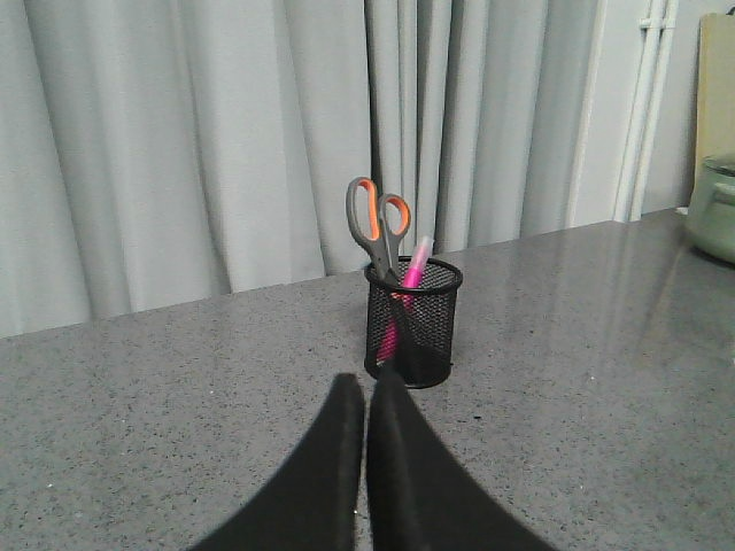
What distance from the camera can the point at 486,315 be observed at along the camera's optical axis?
2.144 ft

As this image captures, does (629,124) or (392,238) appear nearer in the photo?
(392,238)

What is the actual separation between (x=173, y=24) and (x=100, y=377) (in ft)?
1.148

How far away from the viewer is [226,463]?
0.404m

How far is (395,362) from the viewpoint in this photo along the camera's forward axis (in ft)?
1.622

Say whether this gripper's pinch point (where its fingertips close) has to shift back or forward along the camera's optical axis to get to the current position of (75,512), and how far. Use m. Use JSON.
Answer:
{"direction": "forward", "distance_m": 0.239}

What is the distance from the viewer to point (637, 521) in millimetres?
365

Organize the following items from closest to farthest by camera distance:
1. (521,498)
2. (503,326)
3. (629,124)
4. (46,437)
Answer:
(521,498), (46,437), (503,326), (629,124)

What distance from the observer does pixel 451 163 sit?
85.0 cm

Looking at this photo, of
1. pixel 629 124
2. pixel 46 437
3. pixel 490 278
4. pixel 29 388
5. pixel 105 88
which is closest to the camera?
pixel 46 437

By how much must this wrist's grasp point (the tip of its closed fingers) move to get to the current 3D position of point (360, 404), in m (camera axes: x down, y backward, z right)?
(-0.007, 0.019, -0.001)

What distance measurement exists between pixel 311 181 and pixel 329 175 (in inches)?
1.00

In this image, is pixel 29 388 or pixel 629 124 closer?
pixel 29 388

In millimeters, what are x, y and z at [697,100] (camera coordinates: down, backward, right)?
(-288, -1081, 623)

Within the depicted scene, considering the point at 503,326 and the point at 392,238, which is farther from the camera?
the point at 503,326

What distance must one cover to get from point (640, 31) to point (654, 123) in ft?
0.529

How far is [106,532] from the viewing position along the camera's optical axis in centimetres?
34.3

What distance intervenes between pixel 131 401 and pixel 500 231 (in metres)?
0.648

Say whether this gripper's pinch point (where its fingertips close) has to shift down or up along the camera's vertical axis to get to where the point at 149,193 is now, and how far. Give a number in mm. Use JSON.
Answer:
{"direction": "up", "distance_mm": 94}

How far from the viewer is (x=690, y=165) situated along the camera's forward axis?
115.3cm

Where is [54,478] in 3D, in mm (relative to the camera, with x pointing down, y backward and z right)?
(151, -384, -211)

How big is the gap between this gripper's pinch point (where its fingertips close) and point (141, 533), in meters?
0.297

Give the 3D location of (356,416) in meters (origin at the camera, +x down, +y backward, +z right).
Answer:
(0.027, -0.093, -0.002)

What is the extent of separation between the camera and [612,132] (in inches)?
39.41

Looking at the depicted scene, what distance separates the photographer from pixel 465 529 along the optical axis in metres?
0.065

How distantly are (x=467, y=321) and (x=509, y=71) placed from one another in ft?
1.396

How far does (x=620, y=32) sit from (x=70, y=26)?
0.818 metres
